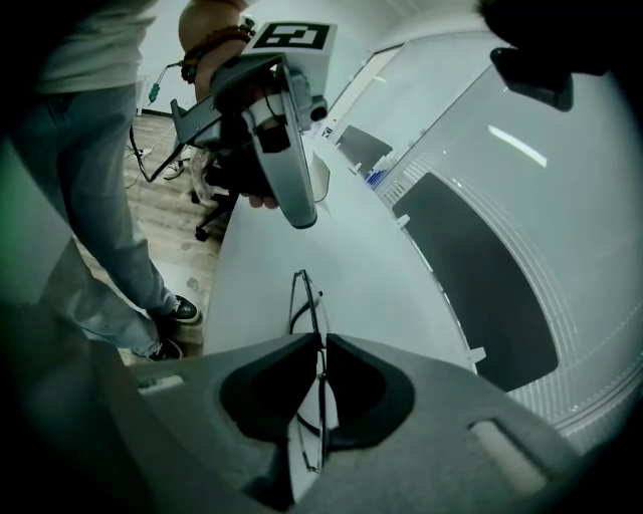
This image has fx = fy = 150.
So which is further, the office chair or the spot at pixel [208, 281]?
The office chair
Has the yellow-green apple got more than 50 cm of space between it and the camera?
No yellow-green apple in this image
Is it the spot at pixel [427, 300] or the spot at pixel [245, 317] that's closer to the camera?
The spot at pixel [245, 317]
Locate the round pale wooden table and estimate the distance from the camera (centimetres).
No round pale wooden table visible
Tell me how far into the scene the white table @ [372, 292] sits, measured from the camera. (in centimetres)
Approx. 25 cm
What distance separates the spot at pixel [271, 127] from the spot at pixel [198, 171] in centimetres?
Approx. 81 cm
